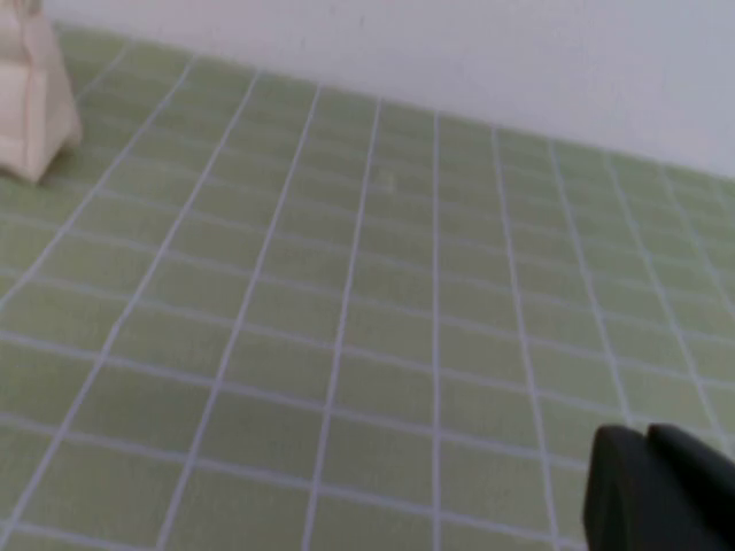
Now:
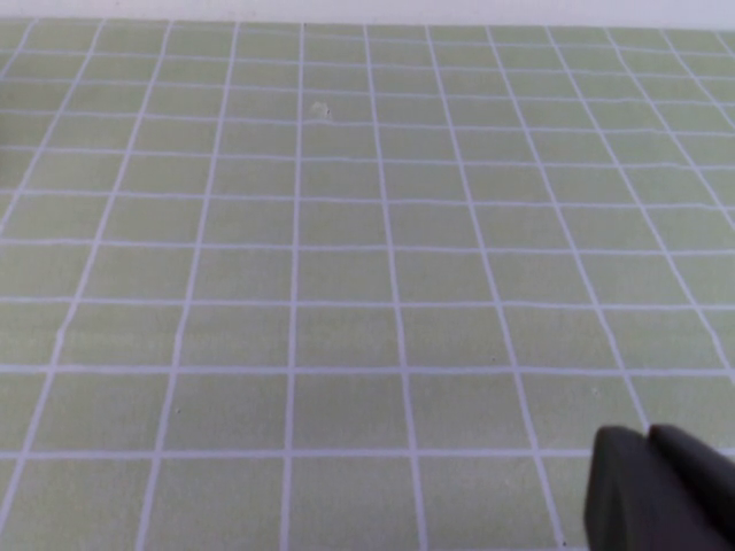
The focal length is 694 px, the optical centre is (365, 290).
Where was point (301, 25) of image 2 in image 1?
[378, 100]
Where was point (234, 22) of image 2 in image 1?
[318, 84]
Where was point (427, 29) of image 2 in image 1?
[493, 129]
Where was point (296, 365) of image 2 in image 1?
[333, 406]
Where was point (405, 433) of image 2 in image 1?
[430, 496]
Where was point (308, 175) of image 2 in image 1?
[367, 233]
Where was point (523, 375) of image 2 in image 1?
[551, 467]
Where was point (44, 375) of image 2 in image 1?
[92, 363]
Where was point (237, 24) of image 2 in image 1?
[319, 86]
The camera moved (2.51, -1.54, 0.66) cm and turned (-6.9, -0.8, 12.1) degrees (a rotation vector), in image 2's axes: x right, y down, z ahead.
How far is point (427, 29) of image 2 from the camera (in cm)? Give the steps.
Match in image 1: (493, 129)
Lens distortion: small
Corrected for the turn = (493, 129) rotated by (6.9, 0.8, -12.1) degrees = (461, 12)
Disparity in x = 461 - 427 = 34 px
Pixels from centre = 461 - 365 = 96 px
Depth = (focal length * move right - pixels from centre * move ahead) / disparity = (694 * 2.51 - 96 * 0.66) / 34 = (1741.94 - 63.36) / 34 = 1678.58 / 34 = 49.4 cm
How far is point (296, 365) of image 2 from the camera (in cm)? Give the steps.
Match in image 1: (333, 406)
Lens distortion: small
Corrected for the turn = (333, 406) rotated by (6.9, 0.8, -12.1) degrees = (359, 325)
Disparity in x = 359 - 296 = 63 px
Pixels from centre = 359 - 365 = -6 px
Depth = (focal length * move right - pixels from centre * move ahead) / disparity = (694 * 2.51 - (-6) * 0.66) / 63 = (1741.94 - (-3.96)) / 63 = 1745.9 / 63 = 27.7 cm
